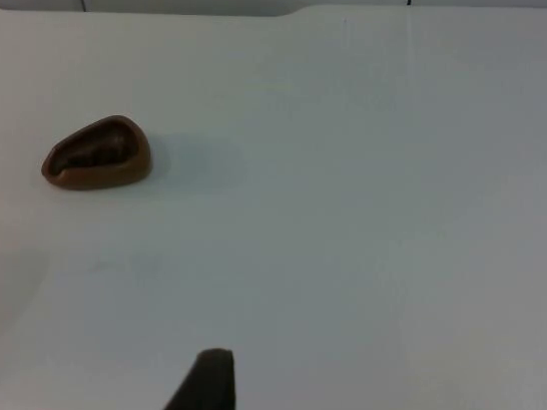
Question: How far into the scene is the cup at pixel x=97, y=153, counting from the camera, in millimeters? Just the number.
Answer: 531

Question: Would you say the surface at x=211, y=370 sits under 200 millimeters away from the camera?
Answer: Yes

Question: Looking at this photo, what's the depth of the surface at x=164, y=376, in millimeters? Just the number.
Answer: 416

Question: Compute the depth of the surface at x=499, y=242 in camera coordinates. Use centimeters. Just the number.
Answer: 49.2

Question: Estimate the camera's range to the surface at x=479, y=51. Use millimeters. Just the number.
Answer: 672

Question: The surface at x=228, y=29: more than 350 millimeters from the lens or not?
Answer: Yes

